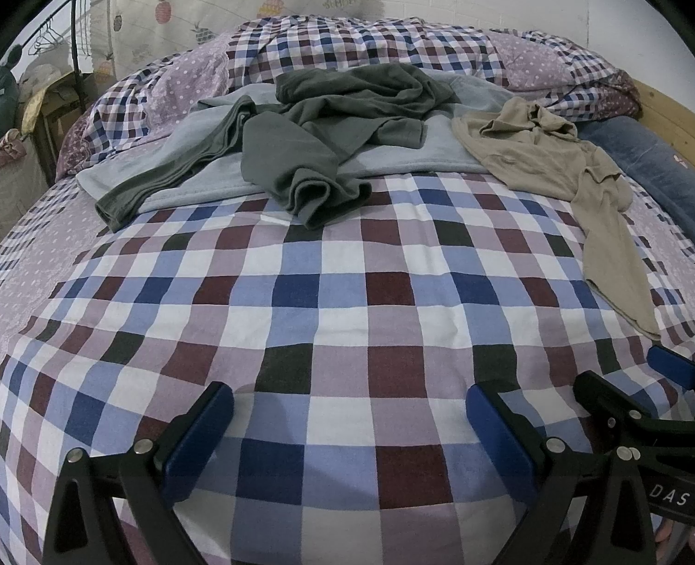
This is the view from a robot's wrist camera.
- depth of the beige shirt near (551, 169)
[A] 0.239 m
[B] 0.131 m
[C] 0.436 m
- [A]
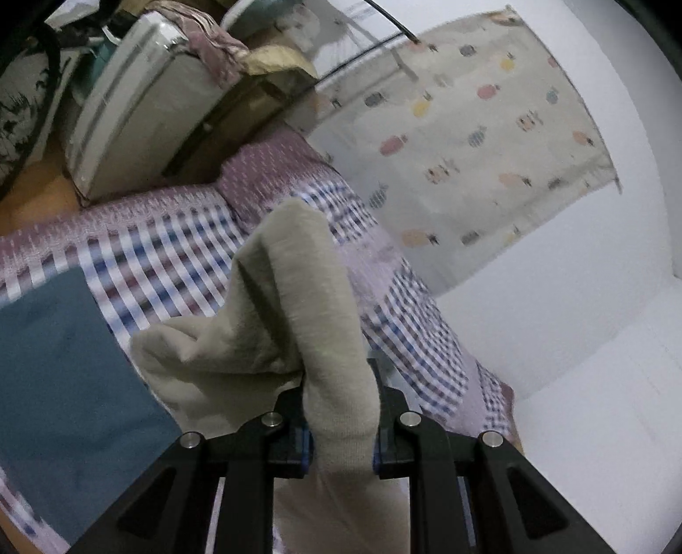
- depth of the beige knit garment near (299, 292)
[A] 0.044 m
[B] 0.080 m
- [B]
